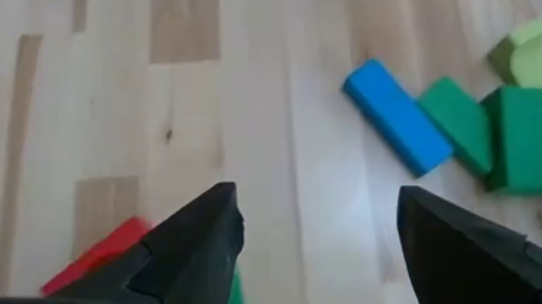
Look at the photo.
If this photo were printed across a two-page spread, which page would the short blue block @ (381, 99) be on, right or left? Right.
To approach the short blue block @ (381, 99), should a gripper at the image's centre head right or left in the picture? Right.
